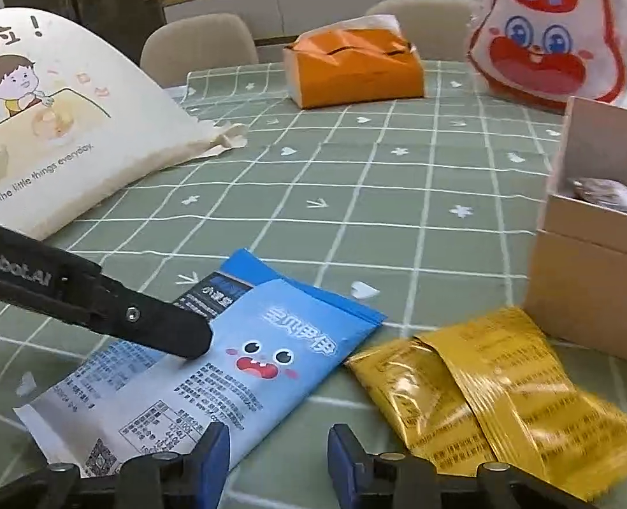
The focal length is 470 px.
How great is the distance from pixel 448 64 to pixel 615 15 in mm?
267

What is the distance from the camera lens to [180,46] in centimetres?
133.4

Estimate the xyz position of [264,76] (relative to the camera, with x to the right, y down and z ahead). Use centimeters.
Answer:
(-7.0, -27.5, 69.2)

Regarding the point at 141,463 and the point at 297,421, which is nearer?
the point at 141,463

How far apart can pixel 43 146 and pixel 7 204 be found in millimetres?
60

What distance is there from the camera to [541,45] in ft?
1.527

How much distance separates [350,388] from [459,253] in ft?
0.380

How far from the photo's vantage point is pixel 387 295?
237 mm

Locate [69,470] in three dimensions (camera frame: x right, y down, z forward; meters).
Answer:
(-0.047, 0.041, 0.076)

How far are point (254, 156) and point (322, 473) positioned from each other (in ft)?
1.066

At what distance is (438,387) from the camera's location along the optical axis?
0.161 m

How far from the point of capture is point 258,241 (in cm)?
29.8

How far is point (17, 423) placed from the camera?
0.604 feet

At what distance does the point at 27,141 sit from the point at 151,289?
192mm

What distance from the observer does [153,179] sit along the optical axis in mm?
413

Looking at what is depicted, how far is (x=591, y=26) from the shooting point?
42.0cm

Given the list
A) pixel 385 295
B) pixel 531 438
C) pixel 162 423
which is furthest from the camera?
pixel 385 295

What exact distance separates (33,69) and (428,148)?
1.168ft

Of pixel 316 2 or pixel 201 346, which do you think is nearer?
pixel 201 346

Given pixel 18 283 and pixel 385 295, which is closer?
pixel 18 283

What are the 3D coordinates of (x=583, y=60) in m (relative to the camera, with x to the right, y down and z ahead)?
(0.302, -0.226, 0.440)

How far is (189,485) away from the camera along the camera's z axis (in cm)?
8.3

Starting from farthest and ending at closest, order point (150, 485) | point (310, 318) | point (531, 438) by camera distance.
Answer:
point (310, 318) → point (531, 438) → point (150, 485)
